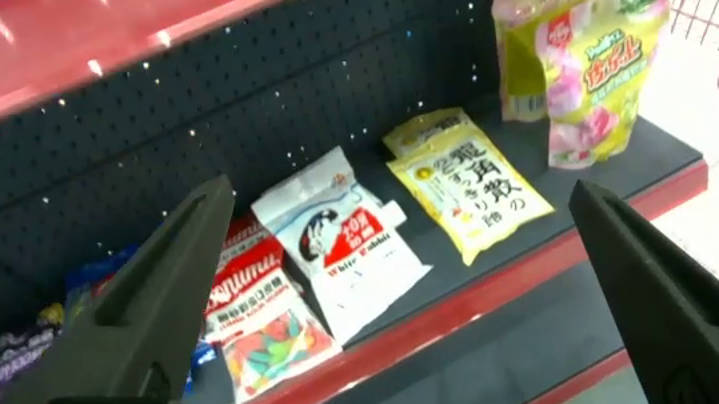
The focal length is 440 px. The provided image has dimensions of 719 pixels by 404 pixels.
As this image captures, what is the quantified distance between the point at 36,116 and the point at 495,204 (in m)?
0.537

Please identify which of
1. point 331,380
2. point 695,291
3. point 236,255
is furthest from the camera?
point 236,255

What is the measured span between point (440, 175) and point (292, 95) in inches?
8.86

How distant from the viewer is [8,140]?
0.498m

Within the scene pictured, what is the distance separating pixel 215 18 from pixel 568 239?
0.468 m

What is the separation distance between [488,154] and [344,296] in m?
0.274

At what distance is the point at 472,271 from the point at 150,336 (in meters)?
0.468

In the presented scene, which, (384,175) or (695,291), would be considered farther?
(384,175)

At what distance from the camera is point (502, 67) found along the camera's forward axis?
0.595m

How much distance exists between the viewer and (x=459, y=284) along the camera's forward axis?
0.504 m

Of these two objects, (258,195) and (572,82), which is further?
(258,195)

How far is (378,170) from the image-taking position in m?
0.647

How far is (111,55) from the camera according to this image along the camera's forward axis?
0.611 feet

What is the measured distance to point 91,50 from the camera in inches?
7.22

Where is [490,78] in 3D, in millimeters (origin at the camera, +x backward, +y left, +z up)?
(-699, -210, 198)

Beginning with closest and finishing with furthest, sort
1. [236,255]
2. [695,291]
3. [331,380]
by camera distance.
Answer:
[695,291] < [331,380] < [236,255]

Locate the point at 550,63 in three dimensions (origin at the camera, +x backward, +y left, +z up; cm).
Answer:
(-48.1, -21.2, 15.3)

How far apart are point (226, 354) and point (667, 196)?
0.571m

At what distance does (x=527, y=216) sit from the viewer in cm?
52.5

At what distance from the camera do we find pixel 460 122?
2.131ft

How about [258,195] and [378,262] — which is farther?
[258,195]

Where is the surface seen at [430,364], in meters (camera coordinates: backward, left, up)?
(-0.839, -0.139, -0.318)

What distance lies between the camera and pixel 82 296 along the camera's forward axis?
0.582m
